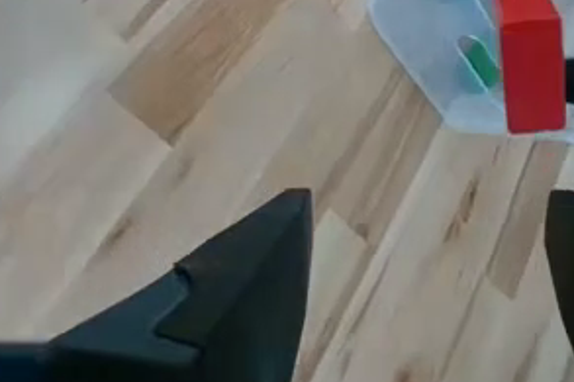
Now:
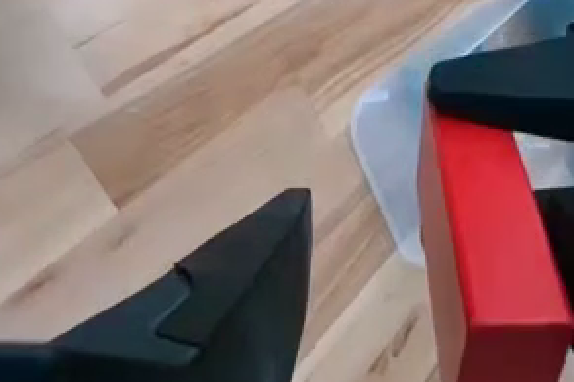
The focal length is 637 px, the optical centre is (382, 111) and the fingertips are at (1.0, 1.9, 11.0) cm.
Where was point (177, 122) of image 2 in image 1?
[203, 49]
